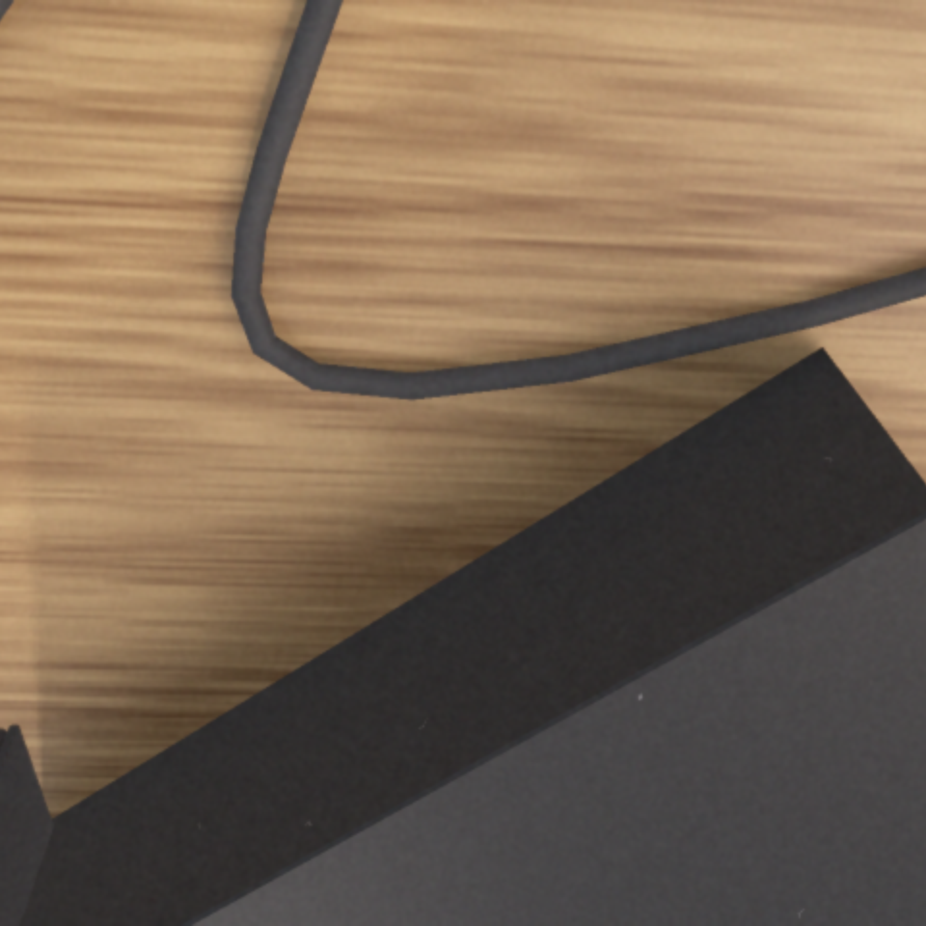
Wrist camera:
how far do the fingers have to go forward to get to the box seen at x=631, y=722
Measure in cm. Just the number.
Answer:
7.6
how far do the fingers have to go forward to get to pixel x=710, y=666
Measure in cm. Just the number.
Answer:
7.7
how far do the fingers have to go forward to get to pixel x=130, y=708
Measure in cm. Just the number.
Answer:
13.5
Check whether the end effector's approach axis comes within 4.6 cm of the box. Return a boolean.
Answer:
false
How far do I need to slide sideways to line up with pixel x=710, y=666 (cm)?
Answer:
right by 3.8
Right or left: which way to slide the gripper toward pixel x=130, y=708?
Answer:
left
